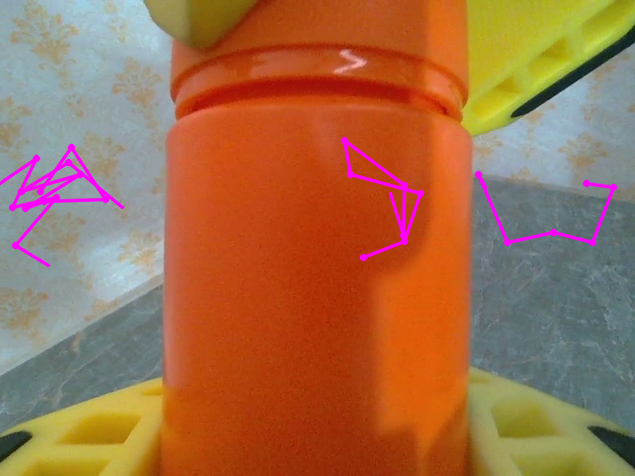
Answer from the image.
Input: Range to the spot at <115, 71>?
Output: Roughly 431 mm
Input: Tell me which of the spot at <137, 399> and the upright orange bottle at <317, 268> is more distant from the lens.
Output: The spot at <137, 399>
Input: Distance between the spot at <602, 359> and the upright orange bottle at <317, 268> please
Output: Roughly 342 mm
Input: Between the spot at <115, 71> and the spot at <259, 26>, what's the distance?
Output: Roughly 464 mm
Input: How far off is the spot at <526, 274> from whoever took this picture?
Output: Roughly 393 mm
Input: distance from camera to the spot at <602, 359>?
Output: Roughly 295 mm
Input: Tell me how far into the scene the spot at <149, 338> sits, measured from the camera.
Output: Roughly 400 mm
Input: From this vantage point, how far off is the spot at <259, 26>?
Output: Roughly 49 mm
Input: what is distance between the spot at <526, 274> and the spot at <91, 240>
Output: Roughly 482 mm
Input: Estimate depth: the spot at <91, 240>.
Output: Roughly 456 mm
